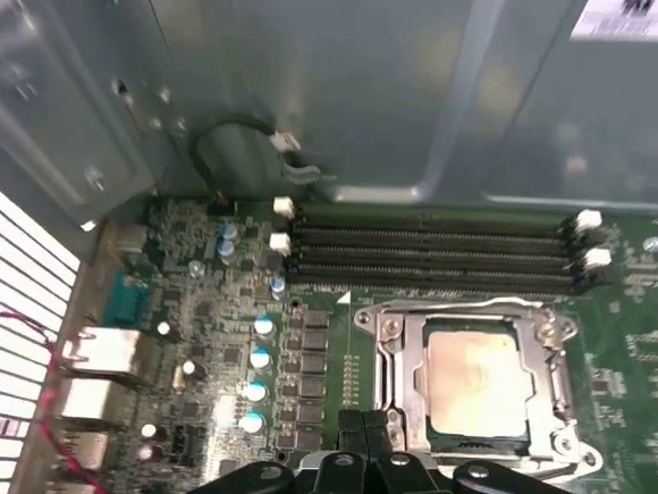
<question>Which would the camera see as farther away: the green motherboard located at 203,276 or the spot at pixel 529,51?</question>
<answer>The green motherboard located at 203,276</answer>
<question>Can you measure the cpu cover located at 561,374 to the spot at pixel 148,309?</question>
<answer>187mm</answer>
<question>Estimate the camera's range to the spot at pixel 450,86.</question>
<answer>170mm</answer>
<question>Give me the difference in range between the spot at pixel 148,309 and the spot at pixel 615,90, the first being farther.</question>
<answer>46mm</answer>
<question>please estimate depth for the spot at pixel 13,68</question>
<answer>119mm</answer>
